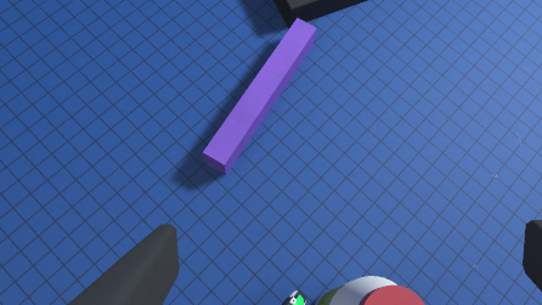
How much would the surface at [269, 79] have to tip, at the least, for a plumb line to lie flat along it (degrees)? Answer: Roughly 90 degrees.
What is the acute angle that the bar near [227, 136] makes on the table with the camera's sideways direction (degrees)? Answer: Roughly 59 degrees.
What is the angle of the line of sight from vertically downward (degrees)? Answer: Roughly 19 degrees.
